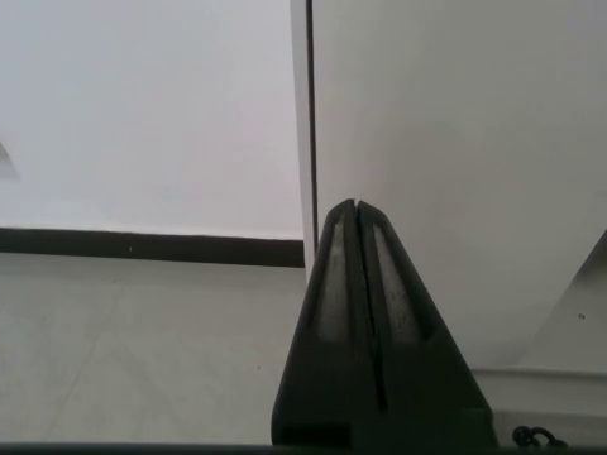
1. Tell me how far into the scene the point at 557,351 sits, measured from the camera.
519 millimetres
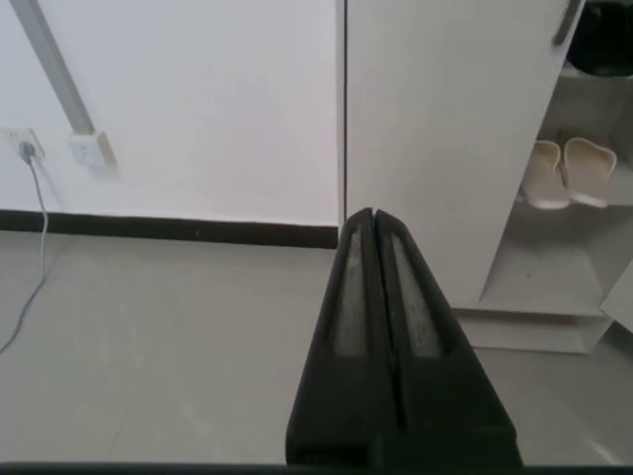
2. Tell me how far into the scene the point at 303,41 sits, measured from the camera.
769 millimetres
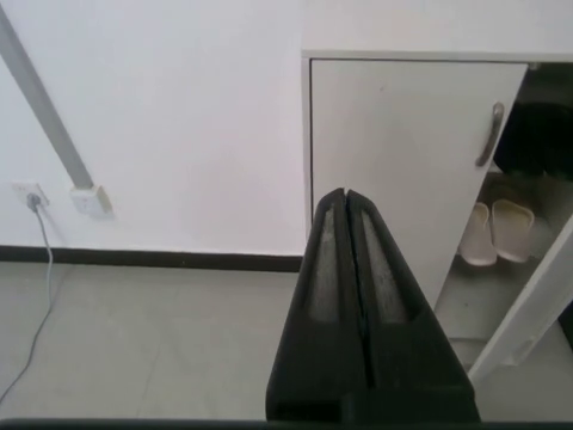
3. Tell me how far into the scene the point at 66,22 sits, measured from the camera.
730 millimetres
